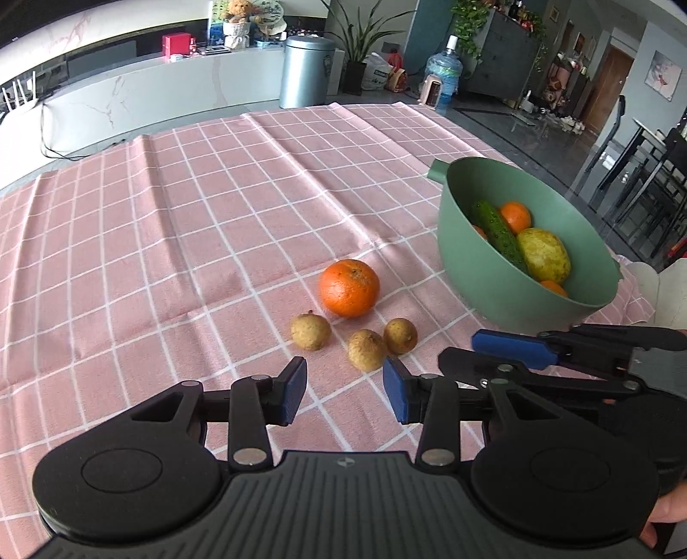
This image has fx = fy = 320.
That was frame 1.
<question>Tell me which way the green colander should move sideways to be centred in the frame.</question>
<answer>Left.</answer>
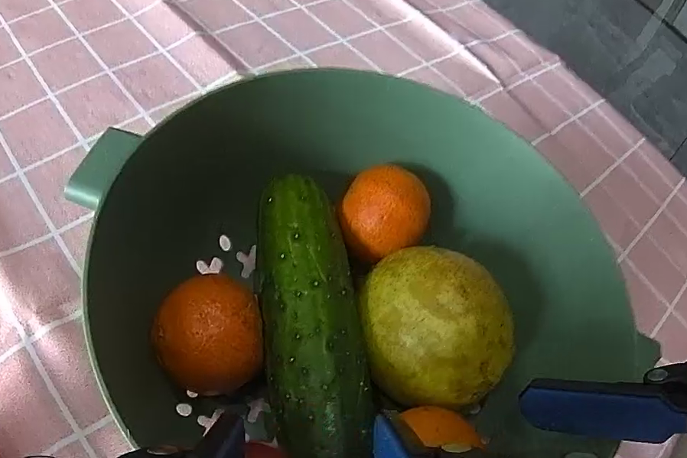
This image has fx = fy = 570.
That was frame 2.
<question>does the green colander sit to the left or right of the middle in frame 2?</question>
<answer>Left.</answer>
